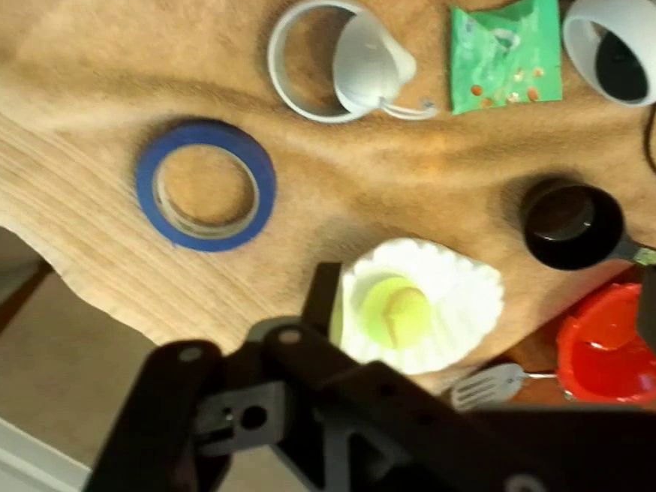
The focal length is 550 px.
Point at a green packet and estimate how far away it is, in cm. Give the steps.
Position in the image: (507, 53)
Endpoints: (450, 60), (560, 45)
Apparent size = sqrt((560 - 450)^2 + (60 - 45)^2) = 111 px
Physical size: about 8.9 cm
Distance from the camera = focal length * physical size / apparent size = 550 * 8.9 / 111 = 44.1 cm
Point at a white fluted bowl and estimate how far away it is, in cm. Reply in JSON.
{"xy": [467, 297], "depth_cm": 49.9}
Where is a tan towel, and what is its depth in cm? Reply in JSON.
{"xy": [382, 176], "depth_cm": 47.0}
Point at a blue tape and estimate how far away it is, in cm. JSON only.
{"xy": [204, 133], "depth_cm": 42.2}
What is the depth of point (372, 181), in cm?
47.1
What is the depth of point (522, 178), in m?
0.484
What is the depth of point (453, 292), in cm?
51.2
